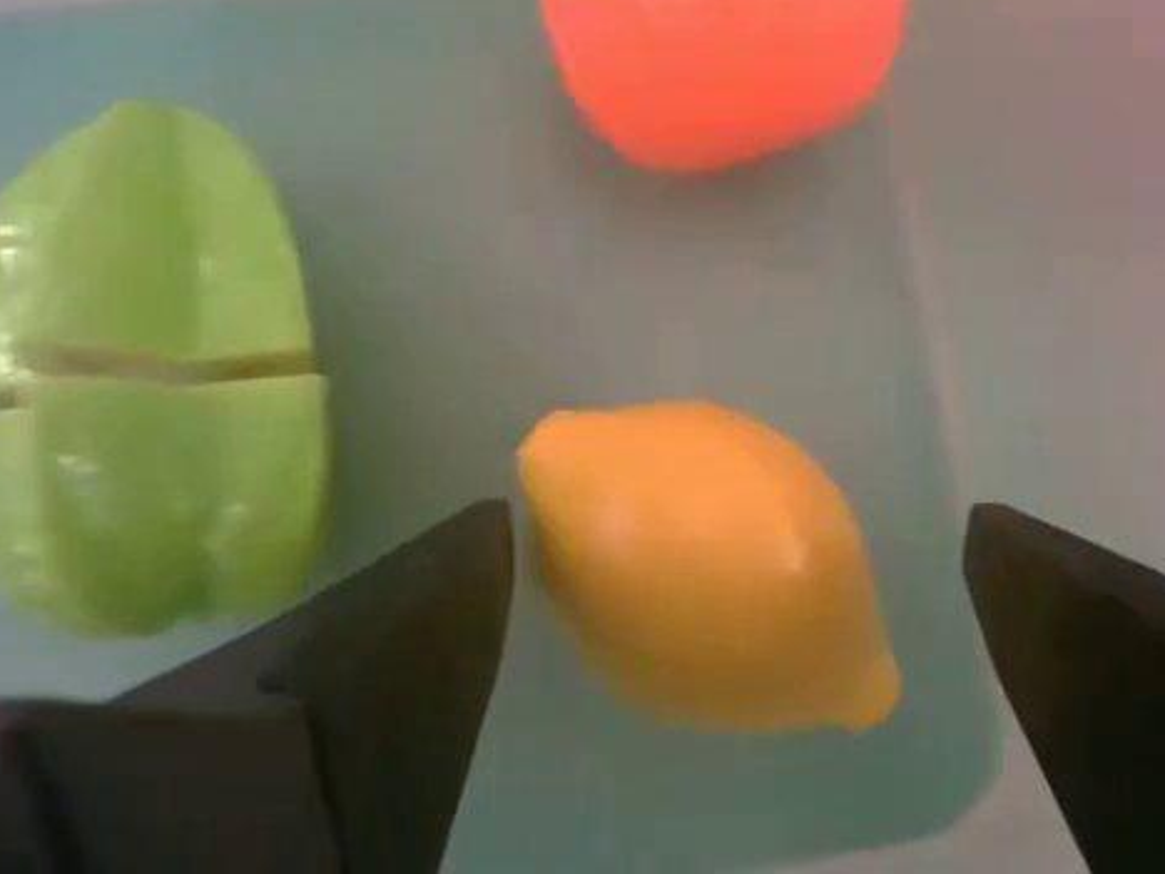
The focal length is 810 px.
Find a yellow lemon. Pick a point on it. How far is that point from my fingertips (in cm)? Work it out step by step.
Where the fingertips would meet: at (730, 558), depth ≈ 10.9 cm
Yellow lemon: at (700, 546), depth ≈ 10.3 cm
Forward = object depth - fingertip depth = 10.3 - 10.9 = -0.6 cm
Right of the fingertips ≈ -0.4 cm
Down from the fingertips ≈ -0.3 cm
Distance = √(forward² + right² + down²) = √((-0.6)² + (-0.4)² + (-0.3)²) = 0.8 cm
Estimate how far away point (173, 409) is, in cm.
10.2
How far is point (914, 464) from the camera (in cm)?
14.8
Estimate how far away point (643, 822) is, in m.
0.136
